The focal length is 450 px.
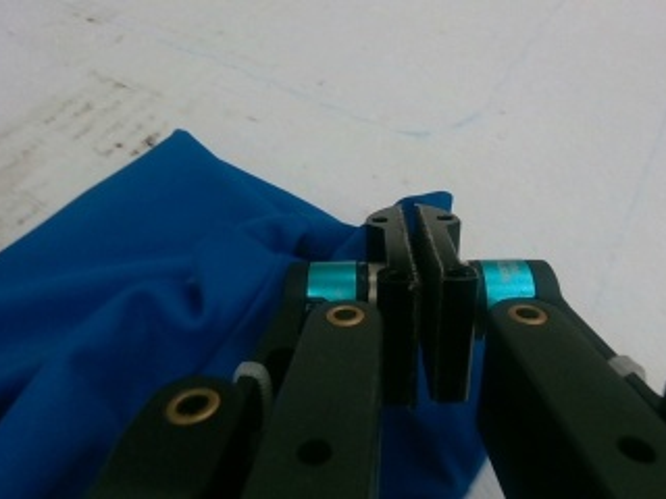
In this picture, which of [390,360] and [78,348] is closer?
[390,360]

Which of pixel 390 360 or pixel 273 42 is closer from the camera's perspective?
pixel 390 360

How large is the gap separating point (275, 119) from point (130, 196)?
71 millimetres

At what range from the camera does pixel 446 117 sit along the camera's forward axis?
0.199 meters

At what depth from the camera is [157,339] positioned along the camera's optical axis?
12.9 centimetres

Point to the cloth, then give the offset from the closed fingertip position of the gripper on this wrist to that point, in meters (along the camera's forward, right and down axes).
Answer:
(130, 312), offset (0.017, -0.072, 0.011)

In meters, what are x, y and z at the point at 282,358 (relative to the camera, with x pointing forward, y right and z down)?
(0.075, -0.008, 0.018)

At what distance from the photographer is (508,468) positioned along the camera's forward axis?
6.8 cm

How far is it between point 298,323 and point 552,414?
0.142 ft

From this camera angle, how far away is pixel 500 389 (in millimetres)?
69

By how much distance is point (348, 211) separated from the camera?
6.82 inches

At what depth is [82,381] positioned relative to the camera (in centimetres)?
11.3

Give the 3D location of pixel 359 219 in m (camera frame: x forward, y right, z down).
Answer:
(0.171, 0.010, -0.011)

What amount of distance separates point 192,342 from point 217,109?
0.414 ft

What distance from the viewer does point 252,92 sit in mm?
220

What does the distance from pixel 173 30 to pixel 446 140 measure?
0.563 feet

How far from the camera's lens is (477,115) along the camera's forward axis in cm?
19.8

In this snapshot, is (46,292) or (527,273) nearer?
(527,273)
